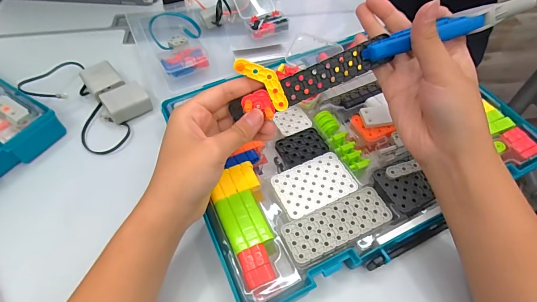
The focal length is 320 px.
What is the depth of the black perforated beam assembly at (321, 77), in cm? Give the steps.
Opposite edges: (233, 64), (388, 37)
Physical span: about 13.5 cm
Span in pixels = sqrt((388 - 233)^2 + (64 - 37)^2) = 157 px
Depth = focal length * physical span / span in pixels = 320 * 13.5 / 157 = 27.5 cm
